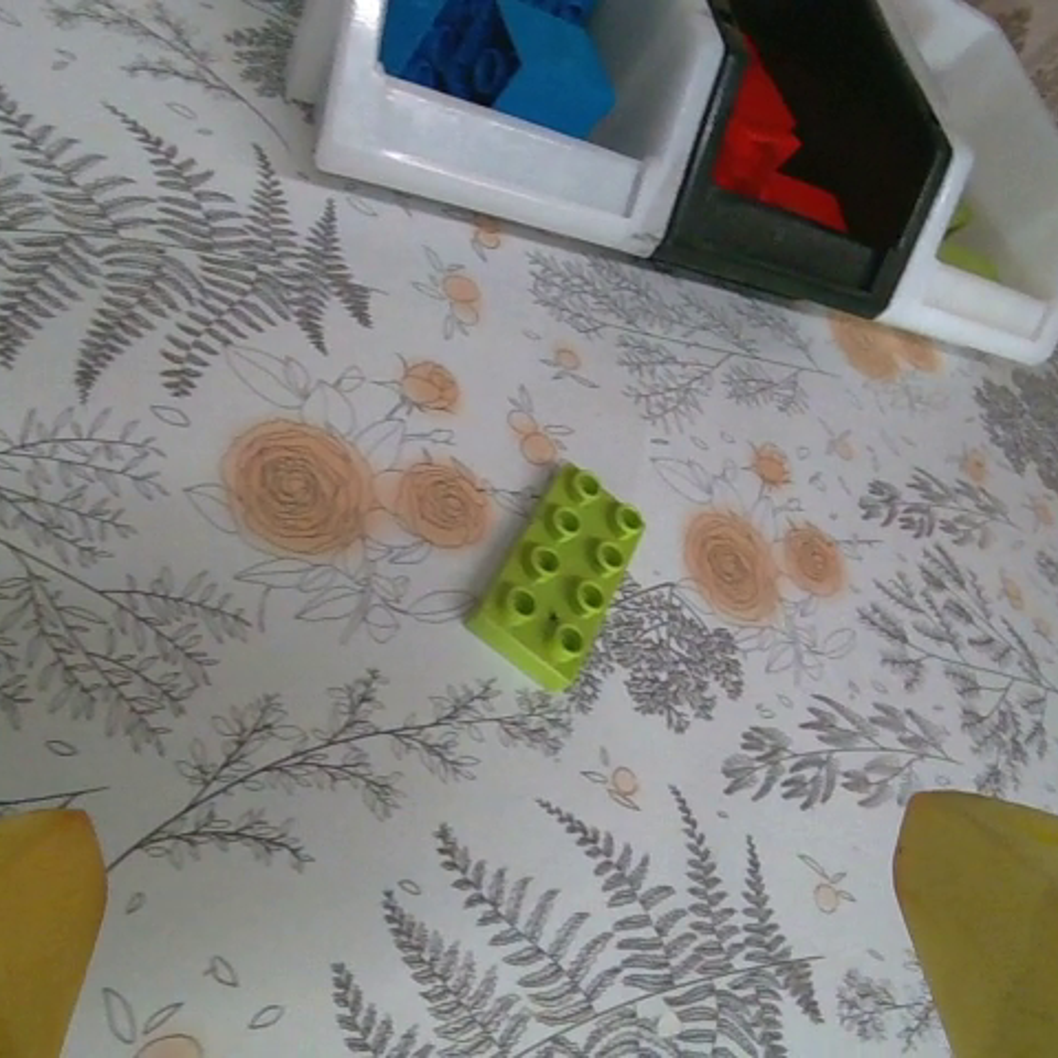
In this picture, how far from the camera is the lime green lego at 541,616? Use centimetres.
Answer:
About 22.9cm.
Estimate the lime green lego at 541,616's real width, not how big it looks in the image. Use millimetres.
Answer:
Roughly 30mm.
